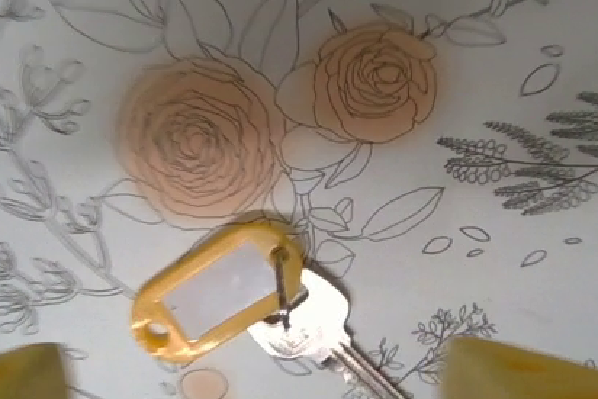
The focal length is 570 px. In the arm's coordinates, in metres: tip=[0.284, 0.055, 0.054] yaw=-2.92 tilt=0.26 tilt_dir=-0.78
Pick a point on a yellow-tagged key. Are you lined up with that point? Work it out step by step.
Yellow-tagged key: at (218, 303)
Going straight down, the gripper lands at: (278, 266)
Gap right in the picture ≈ -0.015 m
Gap up in the picture ≈ -0.012 m
Picture right, in the arm's axes = (cos(yaw), sin(yaw)) = (cos(-2.92), sin(-2.92)) = (-0.976, -0.220)
Picture up, in the arm's axes = (-sin(yaw), cos(yaw)) = (0.220, -0.976)
Move = gap right × picture right + gap up × picture up = -0.015 × (-0.976, -0.220) + (-0.012) × (0.220, -0.976) = (0.012, 0.015) m
New position = tip + move = (0.284, 0.055) + (0.012, 0.015) = (0.296, 0.070) m
Length of the move = √(0.012² + 0.015²) = 0.019 m
Lined up (within 0.02 m)? 0.019 < 0.02, so yes
